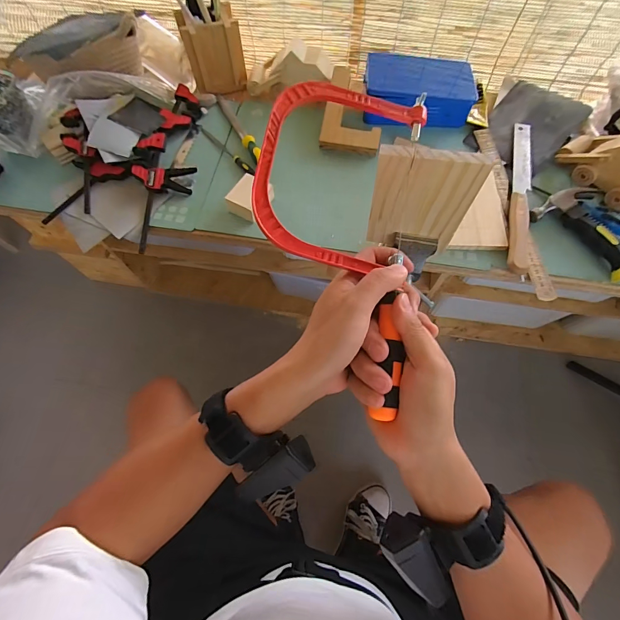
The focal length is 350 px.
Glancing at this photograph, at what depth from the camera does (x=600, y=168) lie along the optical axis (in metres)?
0.52

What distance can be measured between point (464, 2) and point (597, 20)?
0.22m

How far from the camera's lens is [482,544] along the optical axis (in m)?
0.27

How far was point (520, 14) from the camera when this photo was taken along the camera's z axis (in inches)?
21.87

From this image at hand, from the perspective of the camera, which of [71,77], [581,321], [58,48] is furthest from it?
[581,321]

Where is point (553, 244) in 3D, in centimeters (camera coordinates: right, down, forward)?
(37.8, -10.2, 53.4)

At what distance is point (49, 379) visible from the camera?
133.0 cm

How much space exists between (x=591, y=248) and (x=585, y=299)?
335 millimetres

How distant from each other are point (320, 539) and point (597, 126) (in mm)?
1033

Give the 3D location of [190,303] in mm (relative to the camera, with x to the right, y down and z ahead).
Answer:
(-380, -20, 1099)

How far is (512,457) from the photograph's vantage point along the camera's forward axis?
99.0 cm

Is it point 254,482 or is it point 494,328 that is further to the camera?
point 494,328

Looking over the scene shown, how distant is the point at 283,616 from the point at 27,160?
763mm

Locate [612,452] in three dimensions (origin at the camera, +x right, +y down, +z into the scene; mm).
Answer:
(826, 387, 953)

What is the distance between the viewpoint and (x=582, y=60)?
61.0cm

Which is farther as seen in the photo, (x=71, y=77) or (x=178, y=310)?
(x=178, y=310)

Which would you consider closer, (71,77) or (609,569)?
(71,77)

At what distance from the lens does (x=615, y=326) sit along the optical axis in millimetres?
975

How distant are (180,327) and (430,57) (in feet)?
3.16

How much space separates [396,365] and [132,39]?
743 millimetres

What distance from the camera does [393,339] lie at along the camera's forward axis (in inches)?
11.14

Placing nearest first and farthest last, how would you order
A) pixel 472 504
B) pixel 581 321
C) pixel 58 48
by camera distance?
pixel 472 504
pixel 58 48
pixel 581 321

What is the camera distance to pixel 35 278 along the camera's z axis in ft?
4.16
